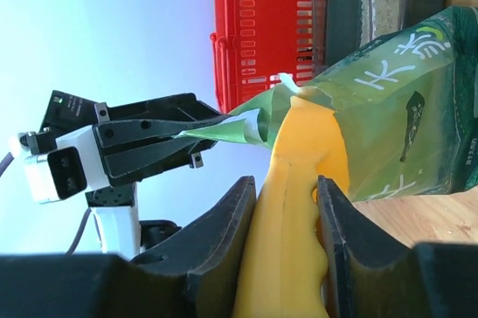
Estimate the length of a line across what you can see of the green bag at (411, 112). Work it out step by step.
Actual span ≈ 12.5 cm
Edges: (381, 36), (443, 193)
Span in pixels = √((443 − 381)² + (193 − 36)²) = 169 px
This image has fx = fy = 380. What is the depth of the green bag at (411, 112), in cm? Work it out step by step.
Distance from the camera = focal length × actual span ÷ span in pixels = 380 × 12.5 ÷ 169 = 28.1 cm
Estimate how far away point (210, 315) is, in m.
0.062
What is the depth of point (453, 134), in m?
0.254
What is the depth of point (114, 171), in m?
0.339
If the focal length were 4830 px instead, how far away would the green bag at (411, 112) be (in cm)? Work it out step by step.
Distance from the camera = focal length × actual span ÷ span in pixels = 4830 × 12.5 ÷ 169 = 357.2 cm
